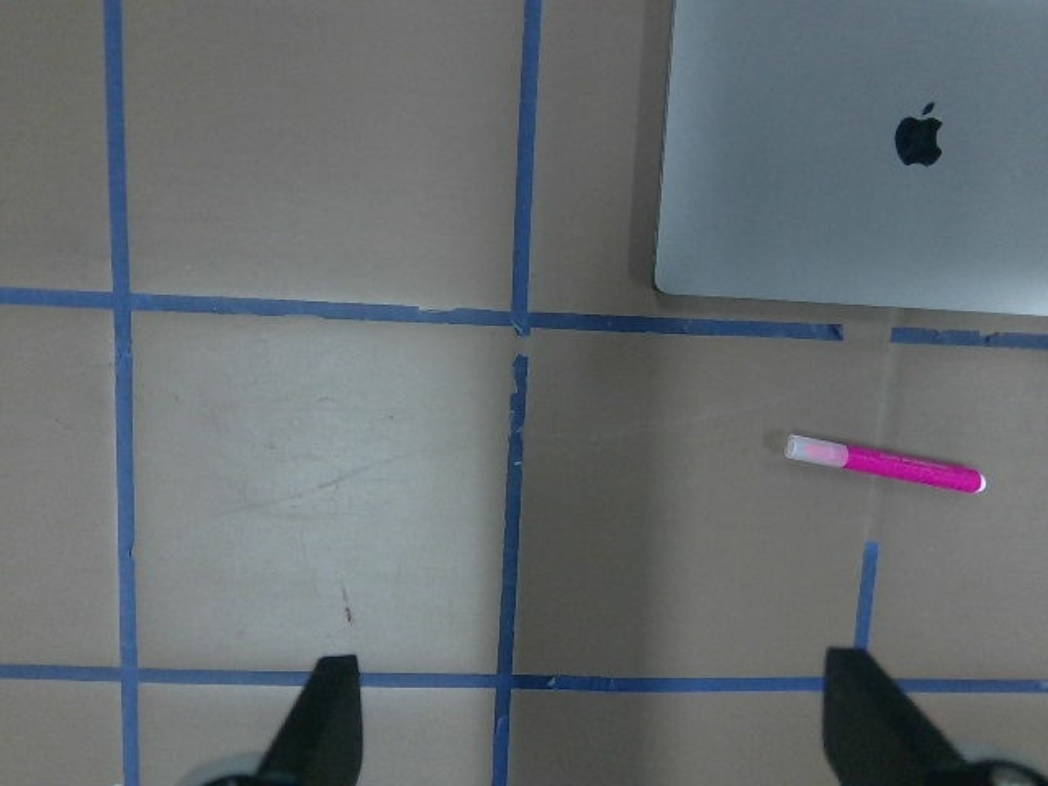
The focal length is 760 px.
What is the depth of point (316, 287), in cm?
46.0
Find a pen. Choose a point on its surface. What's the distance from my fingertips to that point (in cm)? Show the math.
Where the fingertips would meet: at (587, 667), depth ≈ 16.0 cm
Pen: at (885, 467), depth ≈ 48.5 cm
Ahead = object depth − fingertip depth = 48.5 − 16.0 = 32.5 cm
Right of the fingertips ≈ 21.5 cm
Down from the fingertips ≈ -1.0 cm
Straight-line distance = √(ahead² + right² + down²) = √(32.5² + 21.5² + (-1.0)²) = 39.0 cm
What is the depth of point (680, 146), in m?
0.45
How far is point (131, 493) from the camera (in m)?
0.47
